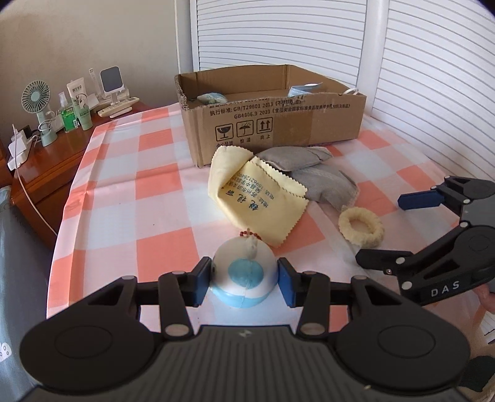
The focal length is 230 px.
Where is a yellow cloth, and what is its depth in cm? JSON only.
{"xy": [258, 198], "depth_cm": 22.0}
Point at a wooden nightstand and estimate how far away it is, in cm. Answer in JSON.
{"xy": [49, 170], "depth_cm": 39.4}
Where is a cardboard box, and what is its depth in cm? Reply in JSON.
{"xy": [258, 119], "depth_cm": 25.0}
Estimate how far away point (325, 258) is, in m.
0.18
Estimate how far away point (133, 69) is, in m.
0.74
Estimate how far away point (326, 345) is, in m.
0.05
